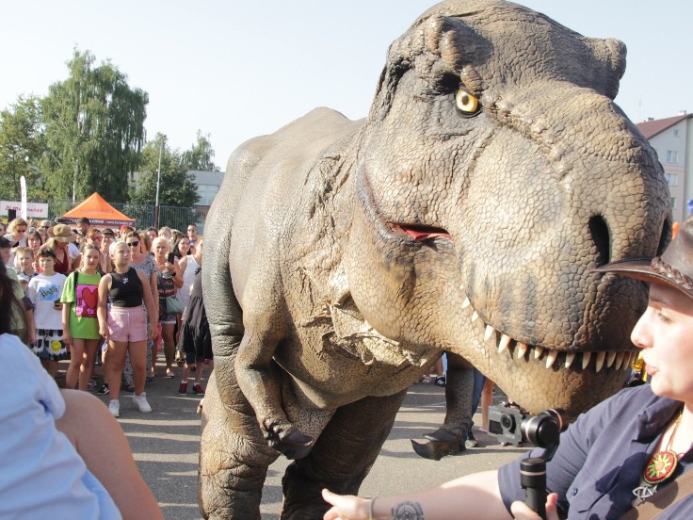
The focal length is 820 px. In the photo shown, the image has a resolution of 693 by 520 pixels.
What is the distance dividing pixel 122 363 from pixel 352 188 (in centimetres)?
569

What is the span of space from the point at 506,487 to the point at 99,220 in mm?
19411

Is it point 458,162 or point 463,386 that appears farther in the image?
point 463,386

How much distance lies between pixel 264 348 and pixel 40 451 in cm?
144

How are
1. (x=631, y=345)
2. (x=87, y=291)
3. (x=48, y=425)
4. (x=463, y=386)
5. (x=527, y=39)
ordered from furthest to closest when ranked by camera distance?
(x=87, y=291) → (x=463, y=386) → (x=527, y=39) → (x=631, y=345) → (x=48, y=425)

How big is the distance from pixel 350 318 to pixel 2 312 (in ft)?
3.61

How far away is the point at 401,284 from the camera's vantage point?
203 centimetres

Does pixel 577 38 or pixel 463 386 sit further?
pixel 463 386

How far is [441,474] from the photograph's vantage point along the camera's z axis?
229 inches

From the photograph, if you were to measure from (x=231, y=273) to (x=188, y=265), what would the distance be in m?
6.43

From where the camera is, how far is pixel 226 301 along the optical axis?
10.5 ft

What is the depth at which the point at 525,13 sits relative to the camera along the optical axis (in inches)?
82.0

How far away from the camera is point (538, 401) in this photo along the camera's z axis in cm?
172

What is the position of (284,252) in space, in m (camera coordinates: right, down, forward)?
(-0.19, -0.02, 2.61)

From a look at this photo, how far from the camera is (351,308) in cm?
241

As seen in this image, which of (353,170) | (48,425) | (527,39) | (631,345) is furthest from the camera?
(353,170)

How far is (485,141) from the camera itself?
1.89 meters

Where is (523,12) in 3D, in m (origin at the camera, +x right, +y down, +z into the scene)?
(0.45, -0.63, 2.09)

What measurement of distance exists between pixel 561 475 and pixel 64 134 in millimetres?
44761

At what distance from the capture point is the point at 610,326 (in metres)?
1.59

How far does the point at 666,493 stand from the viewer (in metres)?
1.34

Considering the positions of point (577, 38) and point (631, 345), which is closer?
point (631, 345)

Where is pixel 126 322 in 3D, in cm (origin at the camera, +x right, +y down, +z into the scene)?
(-197, 56, 745)
